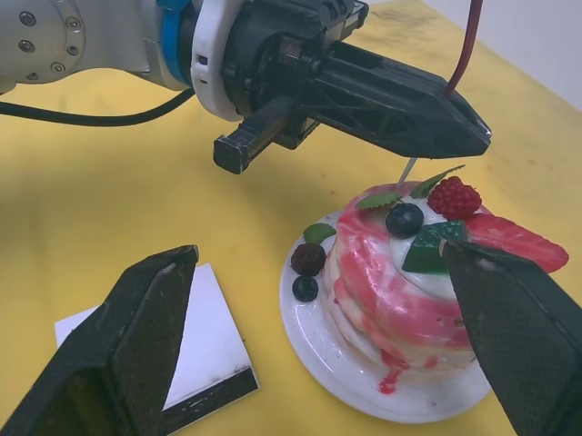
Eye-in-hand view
what depth is the cake near (400, 272) at
Answer: 13.7 cm.
Please report the distance between the lens and the point at (549, 251).
Answer: 12.8 cm.
The point at (477, 249) vs the point at (340, 291), which is nearer the lens?
Answer: The point at (477, 249).
Depth reading at the point at (424, 352)?
Answer: 14.0 cm.
Give me the range from the camera to the point at (358, 384).
Answer: 16.9 cm.
How far off is the point at (21, 338) from whoever took this picture?
Answer: 18.5 cm.
How far does the camera sit from the point at (170, 282)?
Answer: 8.1 cm.
